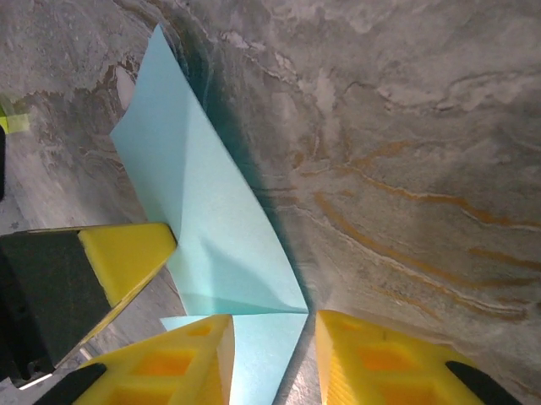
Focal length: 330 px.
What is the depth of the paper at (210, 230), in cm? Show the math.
Real size ≈ 13.9 cm
Edges: (138, 74), (280, 379)
Size in the image = √((280 − 138)² + (379 − 74)²) = 336 px
Depth = focal length × real size / size in the image = 330 × 13.9 / 336 = 13.7 cm
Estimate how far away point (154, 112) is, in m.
0.133
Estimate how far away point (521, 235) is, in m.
0.061
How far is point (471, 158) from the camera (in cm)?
6.2
